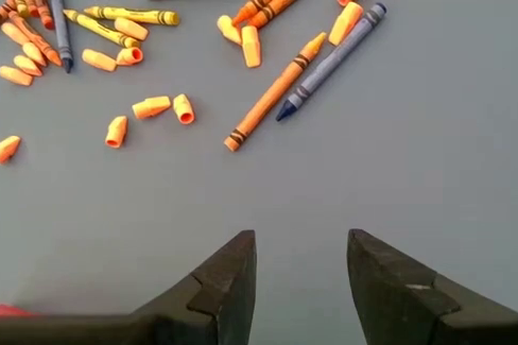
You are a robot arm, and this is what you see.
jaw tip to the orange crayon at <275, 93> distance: 131 millimetres.
